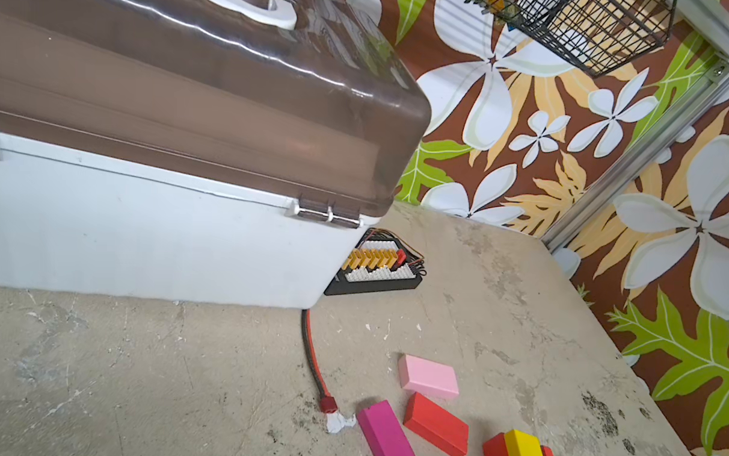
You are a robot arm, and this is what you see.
Less than 9.9 cm between the lens and the toolbox at (x=83, y=218)?
[A] Yes
[B] No
-> [B]
What distance is there between the pink bar at (x=429, y=375) and the toolbox at (x=83, y=218)?
[A] 8.4 cm
[B] 32.0 cm
[C] 16.4 cm
-> [B]
depth of the pink bar at (x=429, y=375)
[A] 40.0 cm
[B] 129.9 cm
[C] 72.1 cm
-> [A]
what depth is the surface at (x=444, y=406) at
[A] 21.2 cm
[B] 40.2 cm
-> [B]
Is the surface at (x=188, y=340) nearer the camera than the surface at (x=173, y=158), or is it the reverse?
[A] the surface at (x=188, y=340)
[B] the surface at (x=173, y=158)
-> [B]
what depth is the surface at (x=153, y=255) at
[A] 28.3 cm
[B] 8.7 cm
[C] 15.7 cm
-> [A]
State how much farther from the camera the surface at (x=305, y=398) is than the surface at (x=91, y=365).
[A] 6.5 cm
[B] 4.1 cm
-> [A]
